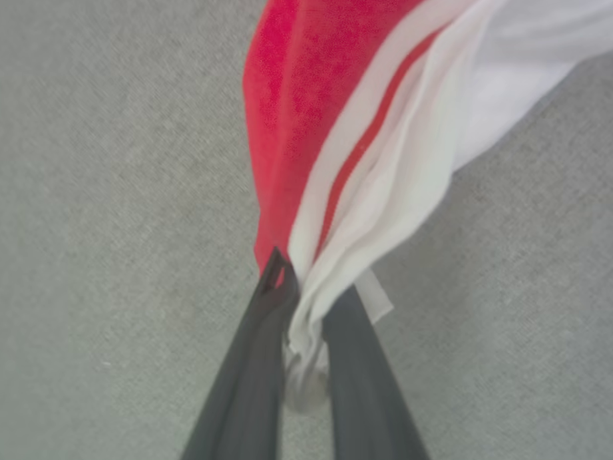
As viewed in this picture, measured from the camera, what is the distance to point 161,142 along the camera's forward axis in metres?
0.177

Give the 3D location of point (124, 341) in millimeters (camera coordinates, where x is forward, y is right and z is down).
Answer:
(197, -107, 66)

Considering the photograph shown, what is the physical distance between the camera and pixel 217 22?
0.532 ft

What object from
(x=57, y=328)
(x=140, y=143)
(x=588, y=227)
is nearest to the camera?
(x=588, y=227)

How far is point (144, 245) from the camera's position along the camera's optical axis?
0.185 metres

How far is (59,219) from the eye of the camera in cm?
20.5

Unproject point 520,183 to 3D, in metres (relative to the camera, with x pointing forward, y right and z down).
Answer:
(0.133, 0.091, -0.020)

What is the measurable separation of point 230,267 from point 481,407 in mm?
140

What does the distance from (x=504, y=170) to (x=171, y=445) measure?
0.234 m

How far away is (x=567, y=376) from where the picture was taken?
0.141 m

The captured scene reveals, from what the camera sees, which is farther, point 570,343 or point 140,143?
point 140,143

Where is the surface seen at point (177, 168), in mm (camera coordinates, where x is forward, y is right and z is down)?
(175, -68, -33)

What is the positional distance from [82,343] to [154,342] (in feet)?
0.186

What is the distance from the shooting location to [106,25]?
0.609 feet

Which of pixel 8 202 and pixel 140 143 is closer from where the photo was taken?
pixel 140 143

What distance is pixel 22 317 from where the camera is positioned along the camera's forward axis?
225 millimetres

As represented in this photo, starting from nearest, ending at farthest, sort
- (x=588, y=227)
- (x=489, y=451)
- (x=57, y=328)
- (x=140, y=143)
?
1. (x=588, y=227)
2. (x=489, y=451)
3. (x=140, y=143)
4. (x=57, y=328)

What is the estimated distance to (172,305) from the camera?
183 mm

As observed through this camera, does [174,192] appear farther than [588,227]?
Yes

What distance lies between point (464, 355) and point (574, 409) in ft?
0.190

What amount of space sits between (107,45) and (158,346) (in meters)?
0.175

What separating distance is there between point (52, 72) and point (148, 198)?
11.0cm

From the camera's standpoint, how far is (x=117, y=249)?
0.191m
